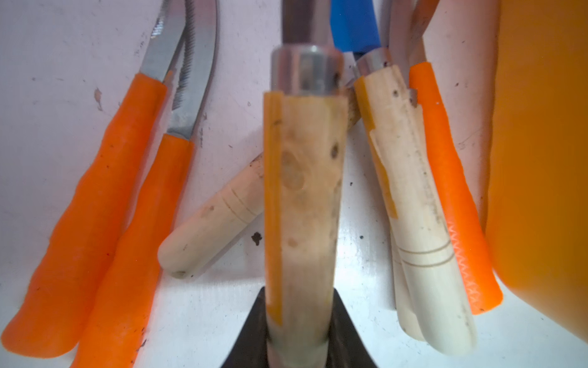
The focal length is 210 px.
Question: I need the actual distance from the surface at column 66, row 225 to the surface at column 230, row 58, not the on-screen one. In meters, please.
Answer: The distance is about 0.115 m.

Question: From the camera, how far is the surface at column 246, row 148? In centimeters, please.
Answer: Roughly 12.2 cm.

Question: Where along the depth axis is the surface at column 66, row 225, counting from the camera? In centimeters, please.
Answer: About 10.4 cm from the camera.

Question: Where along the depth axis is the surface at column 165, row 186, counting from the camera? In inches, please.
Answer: Close to 4.4 in.

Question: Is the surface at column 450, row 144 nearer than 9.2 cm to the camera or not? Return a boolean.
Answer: false

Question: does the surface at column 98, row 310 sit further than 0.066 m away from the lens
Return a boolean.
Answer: true

